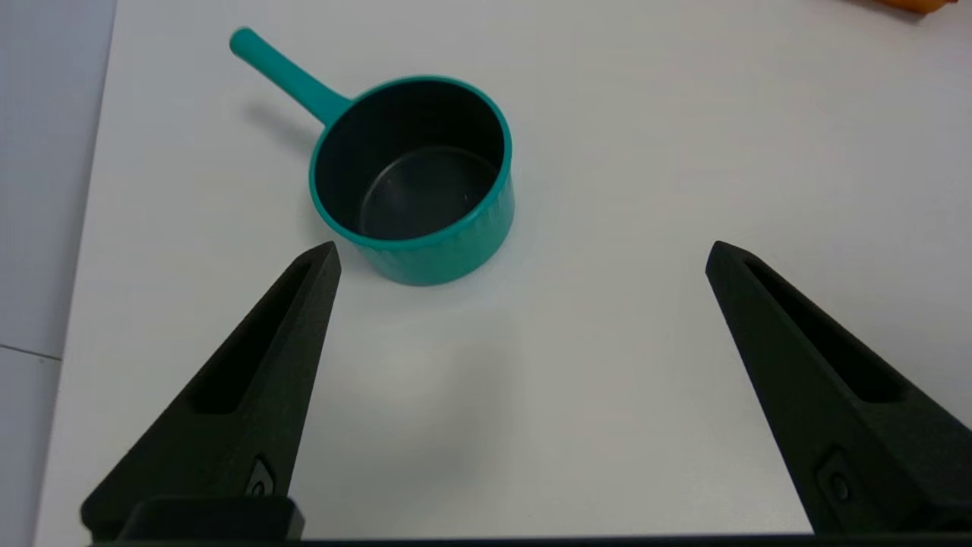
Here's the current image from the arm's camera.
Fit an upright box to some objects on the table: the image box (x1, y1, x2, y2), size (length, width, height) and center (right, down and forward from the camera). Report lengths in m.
1. teal saucepan: [230, 28, 514, 285], [0.179, 0.113, 0.073], [-0.055, -0.079, 0.305] m

